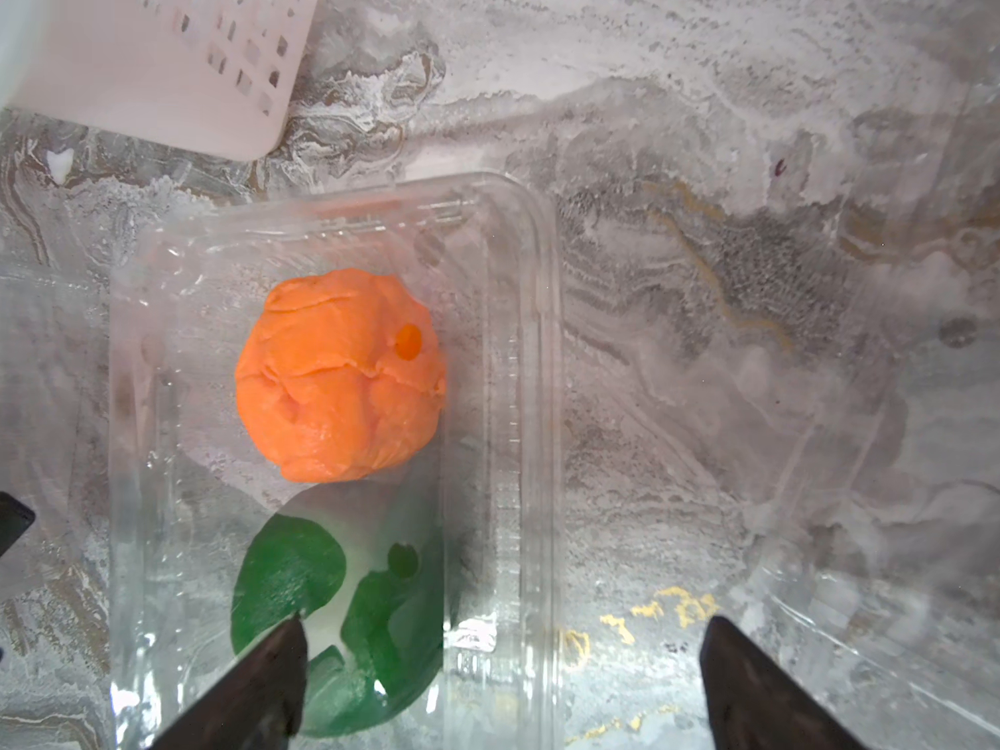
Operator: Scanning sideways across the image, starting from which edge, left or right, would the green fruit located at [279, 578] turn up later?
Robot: Right.
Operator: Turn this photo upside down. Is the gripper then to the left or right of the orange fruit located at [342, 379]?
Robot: Left.
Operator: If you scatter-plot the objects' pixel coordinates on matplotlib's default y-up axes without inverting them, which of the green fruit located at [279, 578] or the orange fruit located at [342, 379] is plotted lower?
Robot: The orange fruit.
